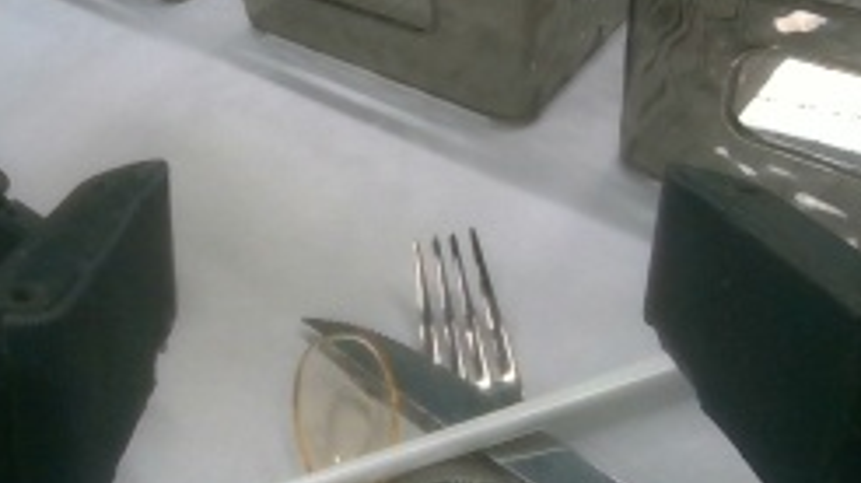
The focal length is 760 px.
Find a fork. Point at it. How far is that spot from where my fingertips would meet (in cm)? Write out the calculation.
Where the fingertips would meet: at (402, 202), depth ≈ 11.2 cm
Fork: at (463, 334), depth ≈ 21.5 cm
Ahead = object depth - fingertip depth = 21.5 - 11.2 = 10.3 cm
Right of the fingertips ≈ 2.6 cm
Down from the fingertips ≈ 4.3 cm
Total distance = sqrt(ahead^2 + right^2 + down^2) = sqrt(10.3^2 + 2.6^2 + 4.3^2) = 11.5 cm
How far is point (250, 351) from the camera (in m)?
0.224
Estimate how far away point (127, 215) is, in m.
0.081
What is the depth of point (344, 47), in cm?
31.5
